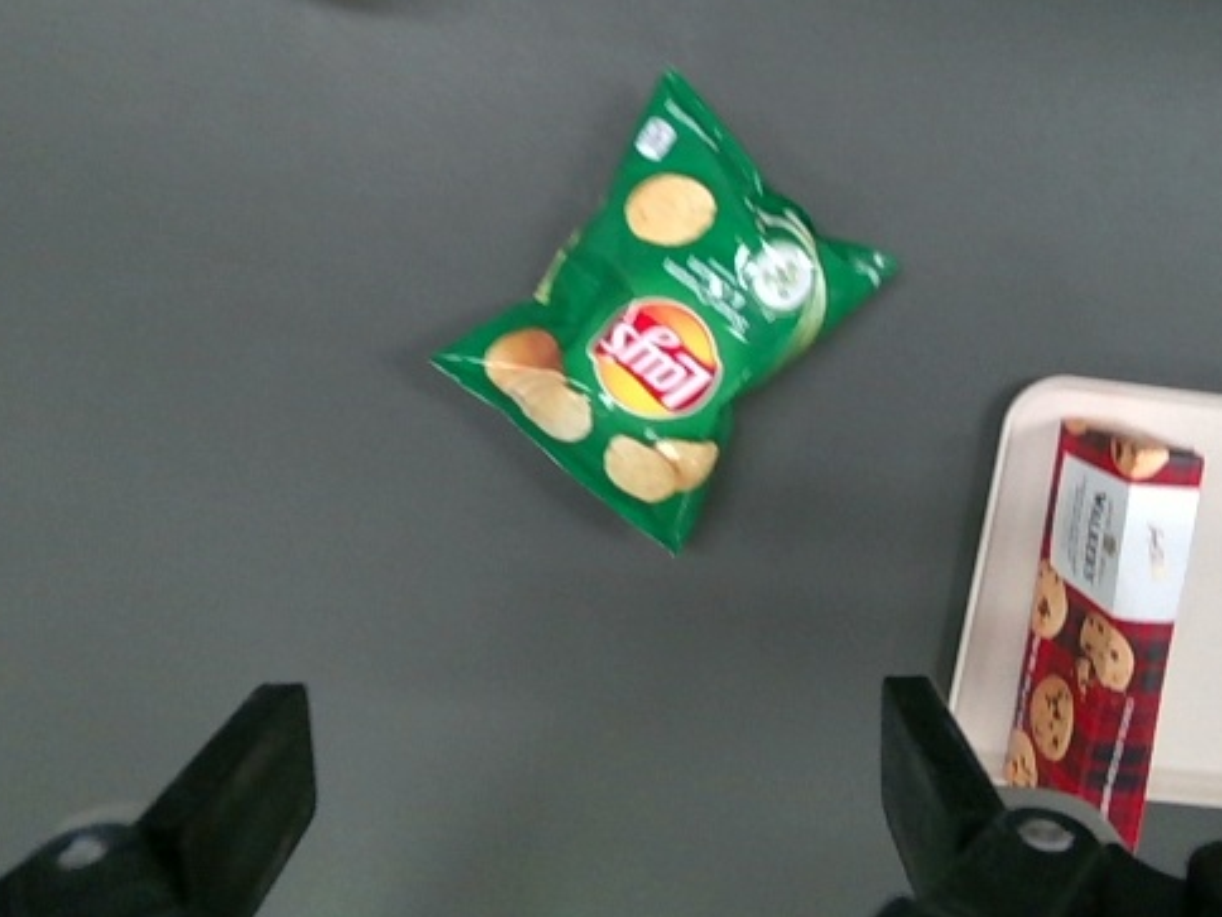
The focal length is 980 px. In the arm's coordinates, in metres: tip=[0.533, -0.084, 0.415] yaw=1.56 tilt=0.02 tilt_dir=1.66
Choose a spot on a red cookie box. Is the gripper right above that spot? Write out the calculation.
Red cookie box: pixel (1117, 539)
Where the gripper would land: (617, 364)
Offset right in the picture ≈ 0.265 m
Offset up in the picture ≈ -0.098 m
Picture right, in the arm's axes = (cos(yaw), sin(yaw)) = (cos(1.56), sin(1.56)) = (0.011, 1.000)
Picture up, in the arm's axes = (-sin(yaw), cos(yaw)) = (-1.000, 0.011)
Move = offset right × picture right + offset up × picture up = 0.265 × (0.011, 1.000) + (-0.098) × (-1.000, 0.011) = (0.101, 0.264) m
Target = tip + move = (0.533, -0.084) + (0.101, 0.264) = (0.634, 0.180) m
Distance to move = √(0.101² + 0.264²) = 0.283 m
Lined up (within 0.02 m)? 0.283 ≥ 0.02, so no
